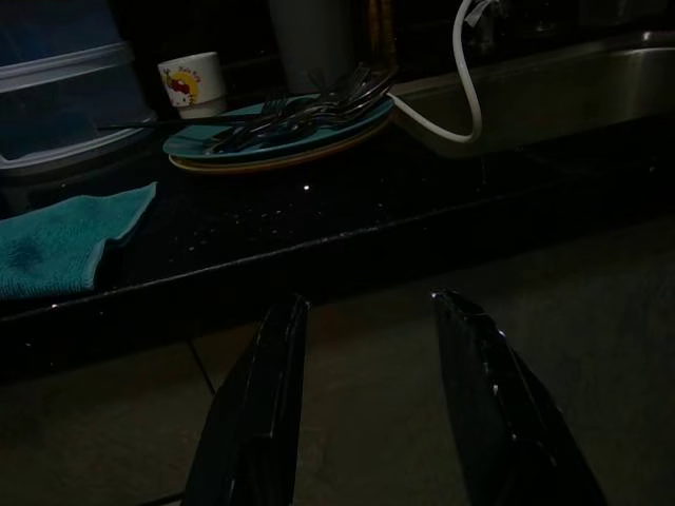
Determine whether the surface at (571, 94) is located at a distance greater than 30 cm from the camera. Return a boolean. True
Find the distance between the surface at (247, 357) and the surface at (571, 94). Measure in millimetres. 822 mm or so.
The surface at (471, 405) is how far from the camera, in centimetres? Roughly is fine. I'd say 8 cm.
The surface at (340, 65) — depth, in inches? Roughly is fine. 25 in.
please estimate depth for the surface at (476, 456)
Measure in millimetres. I'd estimate 78 mm.
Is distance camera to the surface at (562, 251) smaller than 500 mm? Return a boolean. True
